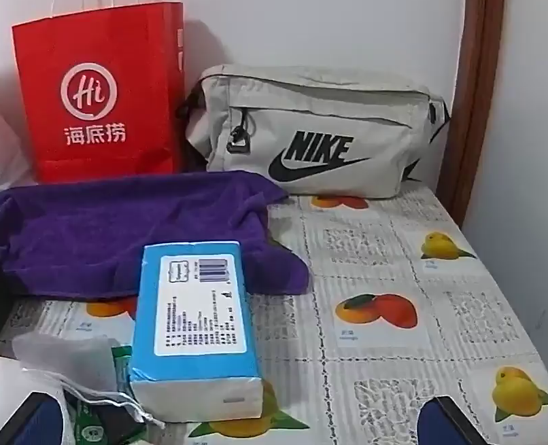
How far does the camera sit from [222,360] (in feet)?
0.88

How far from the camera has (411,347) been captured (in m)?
0.36

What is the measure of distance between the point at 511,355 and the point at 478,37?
21.15 inches

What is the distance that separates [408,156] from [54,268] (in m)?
0.50

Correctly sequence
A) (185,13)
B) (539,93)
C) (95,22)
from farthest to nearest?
1. (185,13)
2. (539,93)
3. (95,22)

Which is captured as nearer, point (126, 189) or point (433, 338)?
point (433, 338)

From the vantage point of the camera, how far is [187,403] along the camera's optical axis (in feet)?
0.87

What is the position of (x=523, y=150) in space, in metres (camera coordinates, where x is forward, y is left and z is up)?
(0.576, -0.396, 0.126)

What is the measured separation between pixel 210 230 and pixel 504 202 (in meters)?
0.49

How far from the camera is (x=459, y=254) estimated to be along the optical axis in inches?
19.94

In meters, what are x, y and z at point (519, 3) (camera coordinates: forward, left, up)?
(0.529, -0.401, 0.368)

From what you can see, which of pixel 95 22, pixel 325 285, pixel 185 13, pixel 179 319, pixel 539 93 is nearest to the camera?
pixel 179 319

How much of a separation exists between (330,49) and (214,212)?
0.35m

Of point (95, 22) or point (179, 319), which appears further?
point (95, 22)

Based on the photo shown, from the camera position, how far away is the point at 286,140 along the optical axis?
56.6 cm

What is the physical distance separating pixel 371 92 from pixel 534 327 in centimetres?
42.5

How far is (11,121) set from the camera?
63.4cm

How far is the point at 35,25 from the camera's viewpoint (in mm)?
473

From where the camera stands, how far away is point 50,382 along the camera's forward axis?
0.774 ft

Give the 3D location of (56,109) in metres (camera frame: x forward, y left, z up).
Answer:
(0.537, 0.310, 0.174)

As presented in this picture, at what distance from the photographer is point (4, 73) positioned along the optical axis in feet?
1.96

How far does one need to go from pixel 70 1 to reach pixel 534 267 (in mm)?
840

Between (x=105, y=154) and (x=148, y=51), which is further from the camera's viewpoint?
(x=105, y=154)
